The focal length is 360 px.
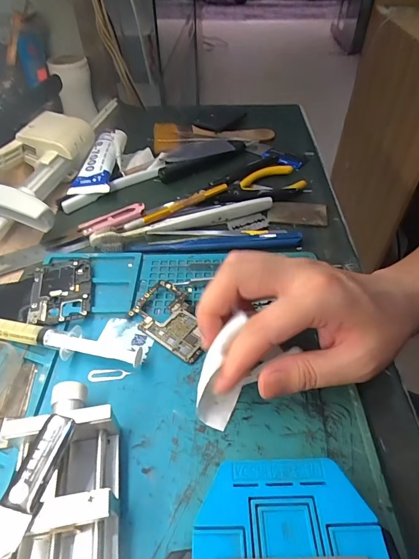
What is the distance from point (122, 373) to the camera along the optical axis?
0.247 meters

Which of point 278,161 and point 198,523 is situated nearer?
point 198,523

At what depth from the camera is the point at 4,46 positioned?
1.448ft

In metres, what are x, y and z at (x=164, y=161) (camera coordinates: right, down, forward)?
(-0.054, -0.139, 0.420)

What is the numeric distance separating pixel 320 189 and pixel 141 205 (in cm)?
20.0

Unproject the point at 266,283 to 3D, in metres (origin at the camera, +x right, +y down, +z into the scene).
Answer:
(0.035, 0.003, 0.216)

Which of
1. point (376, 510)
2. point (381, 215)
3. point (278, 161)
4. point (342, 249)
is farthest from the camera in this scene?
point (381, 215)

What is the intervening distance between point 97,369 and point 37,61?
0.452 m

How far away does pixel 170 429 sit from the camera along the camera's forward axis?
0.723 feet

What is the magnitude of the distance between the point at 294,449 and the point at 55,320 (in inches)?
7.54

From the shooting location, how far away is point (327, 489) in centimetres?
17.6

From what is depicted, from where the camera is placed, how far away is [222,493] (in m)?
0.177

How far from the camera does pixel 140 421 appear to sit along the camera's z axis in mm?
223

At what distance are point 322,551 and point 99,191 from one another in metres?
0.352

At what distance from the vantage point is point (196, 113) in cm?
56.6

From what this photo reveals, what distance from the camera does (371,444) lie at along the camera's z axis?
0.210 metres

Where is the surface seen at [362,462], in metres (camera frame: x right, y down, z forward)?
(0.088, 0.105, 0.204)

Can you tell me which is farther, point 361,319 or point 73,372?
point 73,372

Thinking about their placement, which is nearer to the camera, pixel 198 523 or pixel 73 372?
pixel 198 523

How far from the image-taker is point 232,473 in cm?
18.3

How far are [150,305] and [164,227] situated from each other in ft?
0.295

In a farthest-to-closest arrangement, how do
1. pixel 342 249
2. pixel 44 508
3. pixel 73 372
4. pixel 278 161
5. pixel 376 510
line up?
pixel 278 161
pixel 342 249
pixel 73 372
pixel 376 510
pixel 44 508

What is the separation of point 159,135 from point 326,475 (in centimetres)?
42.9
